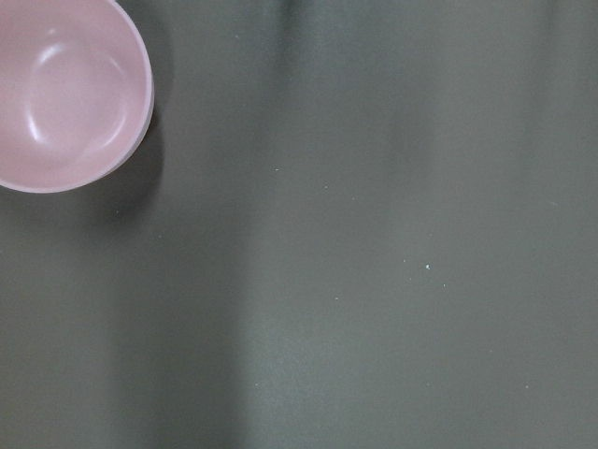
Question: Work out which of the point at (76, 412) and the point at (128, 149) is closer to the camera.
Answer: The point at (128, 149)

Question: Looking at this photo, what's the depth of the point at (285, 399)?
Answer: 0.327 metres

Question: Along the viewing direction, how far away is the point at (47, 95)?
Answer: 0.311 metres

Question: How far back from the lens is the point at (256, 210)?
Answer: 0.322 metres

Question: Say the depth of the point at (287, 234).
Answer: 0.323 metres

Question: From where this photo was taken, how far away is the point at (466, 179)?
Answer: 0.327 metres

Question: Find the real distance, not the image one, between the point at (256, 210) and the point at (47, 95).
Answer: 0.171 metres

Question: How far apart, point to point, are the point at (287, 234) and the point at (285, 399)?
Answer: 0.125 metres

